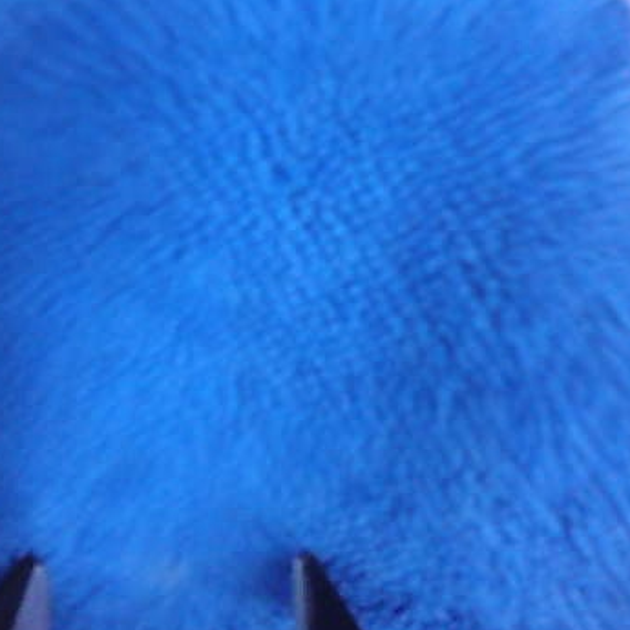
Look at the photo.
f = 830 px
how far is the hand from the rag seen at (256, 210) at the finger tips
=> My estimate: 0.047 meters.
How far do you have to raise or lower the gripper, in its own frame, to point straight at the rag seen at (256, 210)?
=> It's 0.025 meters up.
